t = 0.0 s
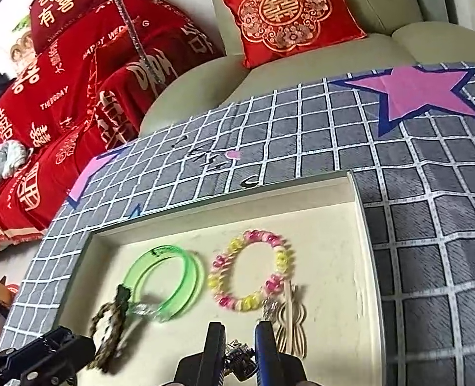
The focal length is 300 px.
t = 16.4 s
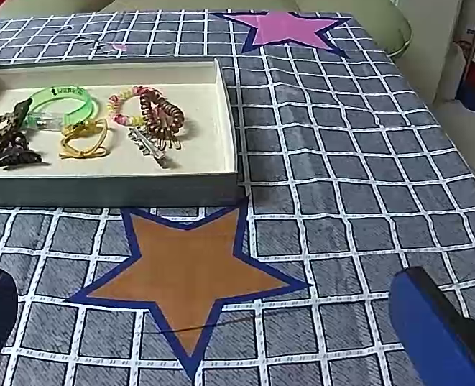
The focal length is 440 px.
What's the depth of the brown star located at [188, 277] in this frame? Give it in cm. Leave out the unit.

30.9

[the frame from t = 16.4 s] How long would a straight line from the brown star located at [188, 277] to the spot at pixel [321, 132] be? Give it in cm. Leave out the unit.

22.6

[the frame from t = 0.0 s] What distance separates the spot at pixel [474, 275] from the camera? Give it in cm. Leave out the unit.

15.5

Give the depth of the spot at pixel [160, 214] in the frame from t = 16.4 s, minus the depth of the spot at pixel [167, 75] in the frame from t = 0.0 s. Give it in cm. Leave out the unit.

-77.2

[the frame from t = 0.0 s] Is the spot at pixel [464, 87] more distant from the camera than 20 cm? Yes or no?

yes

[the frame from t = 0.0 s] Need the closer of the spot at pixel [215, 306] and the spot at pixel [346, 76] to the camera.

spot at pixel [215, 306]

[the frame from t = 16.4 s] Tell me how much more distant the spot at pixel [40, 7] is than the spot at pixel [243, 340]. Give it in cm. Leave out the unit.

60.6

